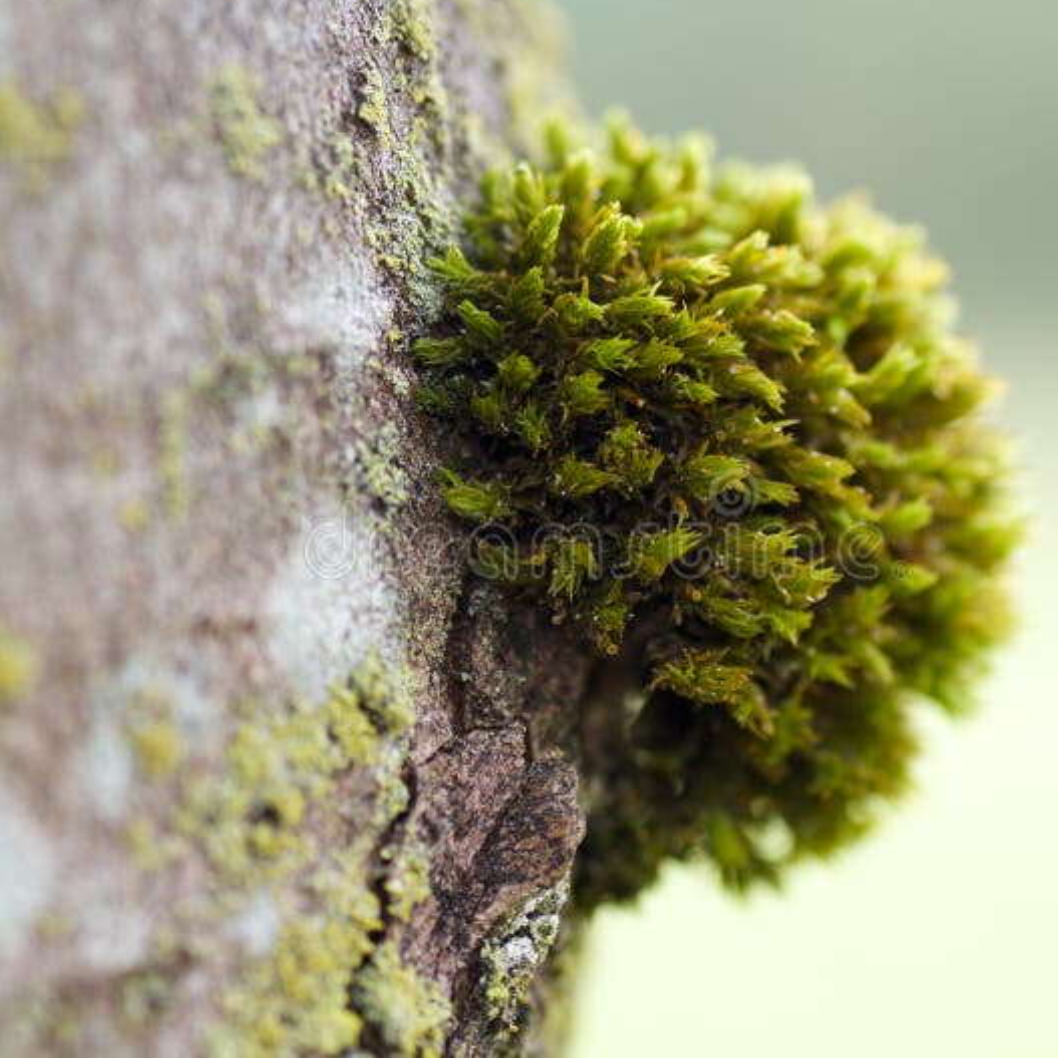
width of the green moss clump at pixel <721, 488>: 0.027 m
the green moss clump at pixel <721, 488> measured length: 0.038 m
